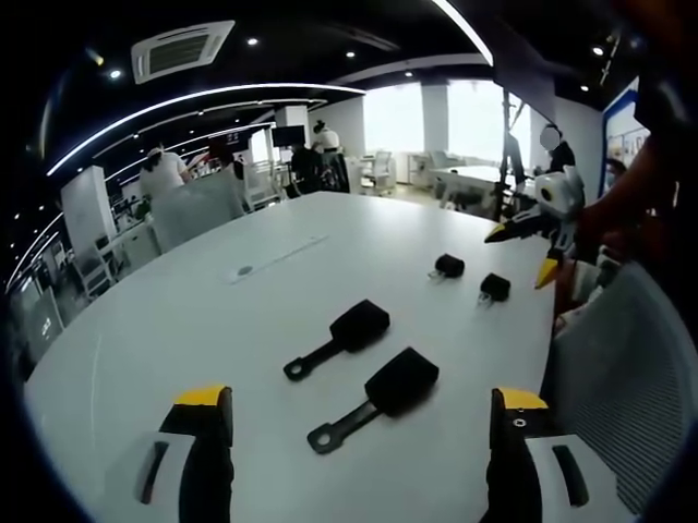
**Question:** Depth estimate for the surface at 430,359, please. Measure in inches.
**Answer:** The camera is 10.8 in from the surface at 430,359.

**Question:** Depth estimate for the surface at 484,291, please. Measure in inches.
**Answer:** The camera is 14.6 in from the surface at 484,291.

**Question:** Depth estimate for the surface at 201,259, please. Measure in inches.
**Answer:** The camera is 24.0 in from the surface at 201,259.

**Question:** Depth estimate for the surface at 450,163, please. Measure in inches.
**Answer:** The camera is 88.9 in from the surface at 450,163.

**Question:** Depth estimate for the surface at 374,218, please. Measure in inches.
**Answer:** The camera is 29.3 in from the surface at 374,218.

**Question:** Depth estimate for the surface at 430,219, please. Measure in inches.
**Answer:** The camera is 27.6 in from the surface at 430,219.

